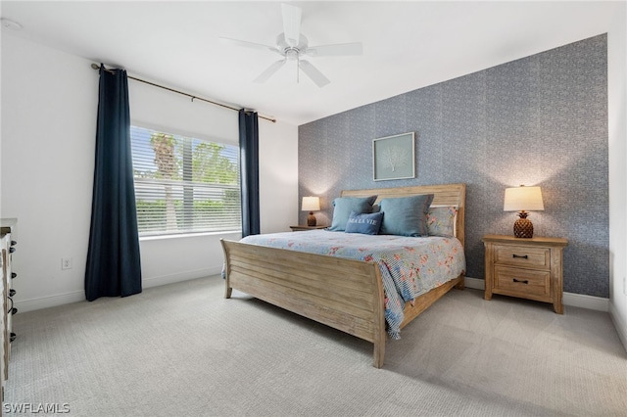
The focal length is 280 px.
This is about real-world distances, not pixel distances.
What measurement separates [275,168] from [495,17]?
3601 millimetres

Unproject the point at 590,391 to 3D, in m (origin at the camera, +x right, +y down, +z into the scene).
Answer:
(1.49, 0.98, 1.48)

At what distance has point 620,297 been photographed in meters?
2.15

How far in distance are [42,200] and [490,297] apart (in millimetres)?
4704

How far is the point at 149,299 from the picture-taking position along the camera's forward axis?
3.07 metres

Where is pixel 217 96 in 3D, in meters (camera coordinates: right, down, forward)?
(-1.39, -1.63, 4.01)

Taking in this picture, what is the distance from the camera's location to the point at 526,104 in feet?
9.80

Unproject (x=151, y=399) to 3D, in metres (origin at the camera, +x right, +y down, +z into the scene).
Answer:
(-0.86, 1.02, 1.46)

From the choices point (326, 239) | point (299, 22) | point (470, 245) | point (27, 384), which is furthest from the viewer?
point (470, 245)

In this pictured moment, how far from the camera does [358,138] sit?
444cm

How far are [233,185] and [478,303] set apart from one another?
12.0 feet

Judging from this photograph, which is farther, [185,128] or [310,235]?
[185,128]

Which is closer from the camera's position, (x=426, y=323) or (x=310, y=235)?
(x=426, y=323)

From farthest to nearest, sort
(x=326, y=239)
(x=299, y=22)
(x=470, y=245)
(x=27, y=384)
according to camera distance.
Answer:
(x=470, y=245) → (x=326, y=239) → (x=299, y=22) → (x=27, y=384)

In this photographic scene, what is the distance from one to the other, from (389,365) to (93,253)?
10.4 feet

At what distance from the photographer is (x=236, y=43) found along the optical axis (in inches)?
89.3

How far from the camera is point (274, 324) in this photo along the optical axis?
239 cm

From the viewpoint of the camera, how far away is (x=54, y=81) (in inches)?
112

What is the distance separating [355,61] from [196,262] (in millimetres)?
3346

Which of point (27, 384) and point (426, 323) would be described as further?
point (426, 323)

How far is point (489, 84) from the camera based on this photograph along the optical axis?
10.5 feet

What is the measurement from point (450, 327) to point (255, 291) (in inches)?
70.1

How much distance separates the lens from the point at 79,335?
2193 mm
